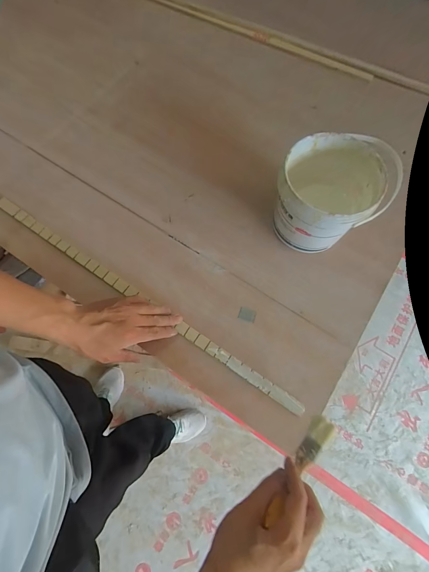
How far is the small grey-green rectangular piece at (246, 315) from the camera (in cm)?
52.9
